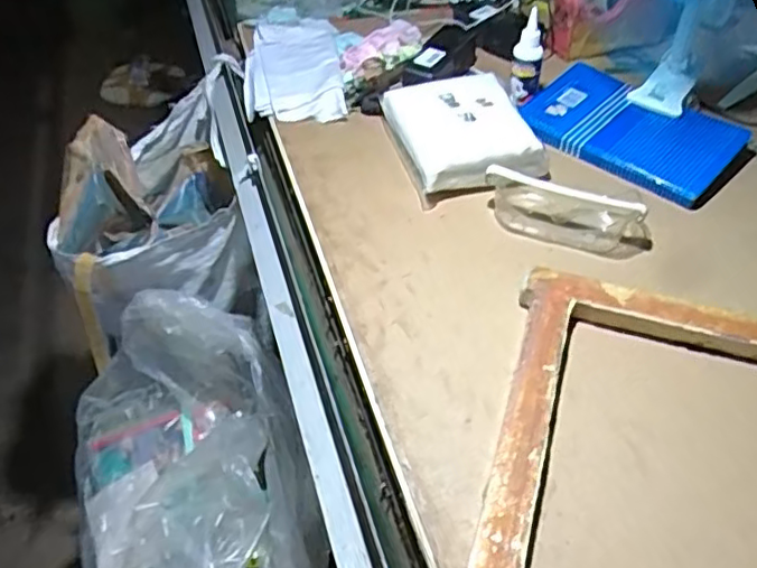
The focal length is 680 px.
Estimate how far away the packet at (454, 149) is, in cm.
92.1
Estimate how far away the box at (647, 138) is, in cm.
94.5
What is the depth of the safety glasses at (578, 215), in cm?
81.6
